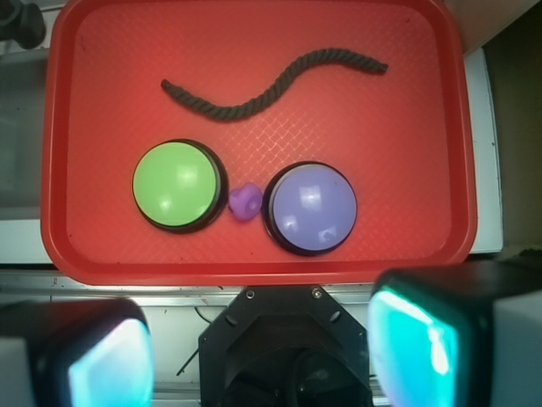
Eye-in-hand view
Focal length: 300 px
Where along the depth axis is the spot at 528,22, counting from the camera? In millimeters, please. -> 261 mm
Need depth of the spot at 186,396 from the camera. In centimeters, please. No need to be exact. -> 27 cm
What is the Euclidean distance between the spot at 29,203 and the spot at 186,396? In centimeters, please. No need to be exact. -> 25 cm
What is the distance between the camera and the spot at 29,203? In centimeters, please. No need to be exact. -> 28 cm
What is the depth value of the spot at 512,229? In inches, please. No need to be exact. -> 12 in
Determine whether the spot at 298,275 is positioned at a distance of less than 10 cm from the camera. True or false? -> false
